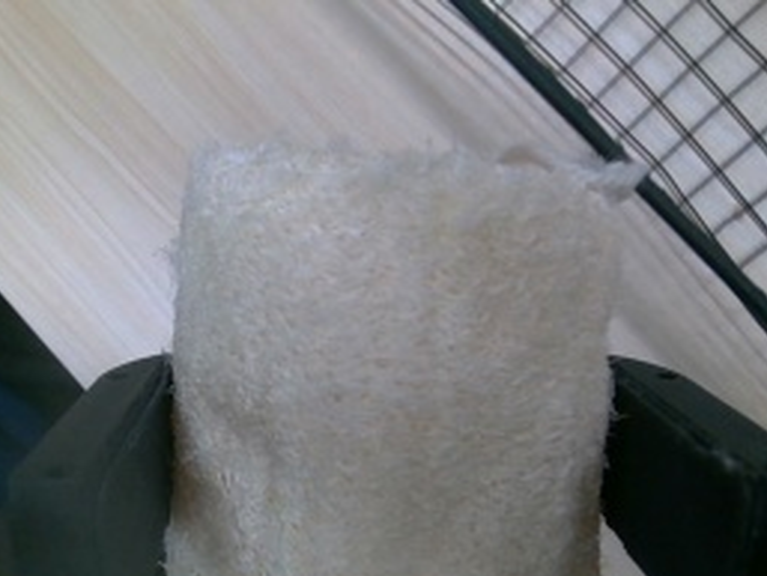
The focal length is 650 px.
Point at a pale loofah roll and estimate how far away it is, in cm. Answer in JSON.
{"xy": [386, 434], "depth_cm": 7.7}
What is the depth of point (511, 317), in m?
0.076
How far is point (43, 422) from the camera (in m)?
0.357
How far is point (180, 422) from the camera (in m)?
0.089
